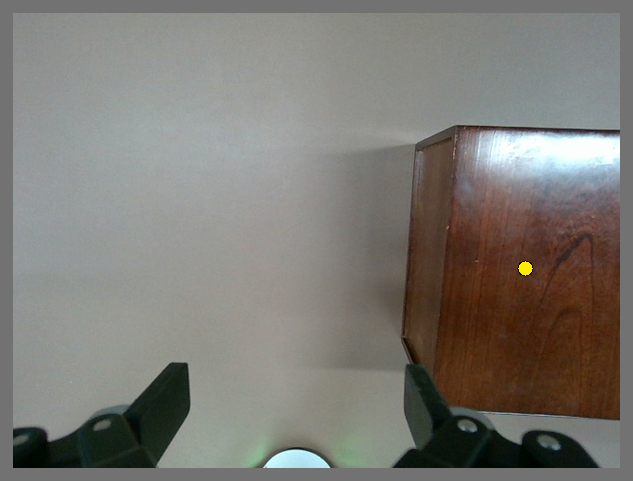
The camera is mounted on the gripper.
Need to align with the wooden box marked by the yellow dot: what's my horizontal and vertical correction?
Right: 24.8 centimetres, then up: 1.2 centimetres.
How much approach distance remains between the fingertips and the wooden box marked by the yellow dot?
Approximately 26.0 centimetres.
